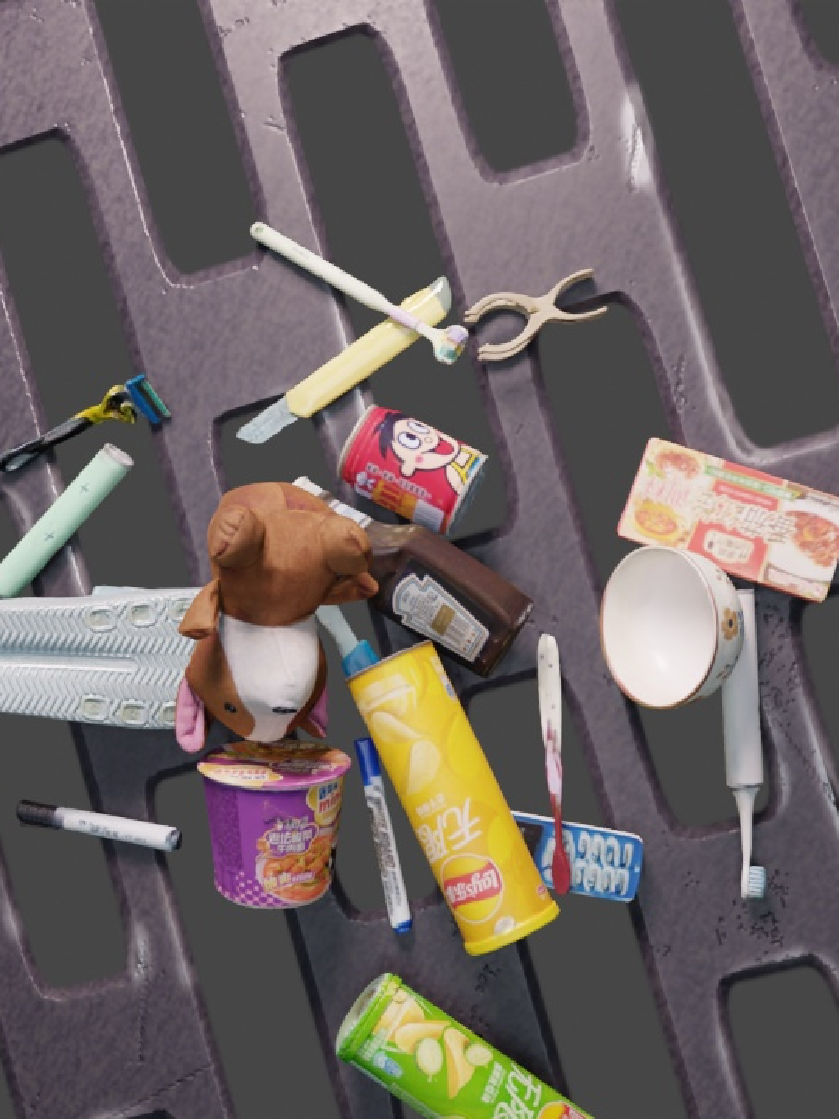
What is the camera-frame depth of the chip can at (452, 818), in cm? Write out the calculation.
Edges: (385, 658), (517, 941)
Real size parallel to the image plane: about 22.1 cm
Apparent size = sqrt((517 - 385)^2 + (941 - 658)^2) = 312 px
Focal length: about 1430 px
Distance = focal length * real size / apparent size = 1430 * 22.1 / 312 = 101.3 cm
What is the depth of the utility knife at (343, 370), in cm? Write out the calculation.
Edges: (246, 443), (451, 289)
Real size parallel to the image plane: about 19.0 cm
Apparent size = sqrt((451 - 246)^2 + (443 - 289)^2) = 256 px
Distance = focal length * real size / apparent size = 1430 * 19.0 / 256 = 106.1 cm
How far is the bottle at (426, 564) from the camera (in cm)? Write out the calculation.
Edges: (291, 483), (521, 630)
Real size parallel to the image plane: about 19.7 cm
Apparent size = sqrt((521 - 291)^2 + (630 - 483)^2) = 273 px
Distance = focal length * real size / apparent size = 1430 * 19.7 / 273 = 103.2 cm
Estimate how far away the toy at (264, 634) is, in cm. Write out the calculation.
Edges: (274, 481), (194, 753)
Real size parallel to the image plane: about 19.6 cm
Apparent size = sqrt((274 - 194)^2 + (753 - 481)^2) = 284 px
Distance = focal length * real size / apparent size = 1430 * 19.6 / 284 = 98.7 cm
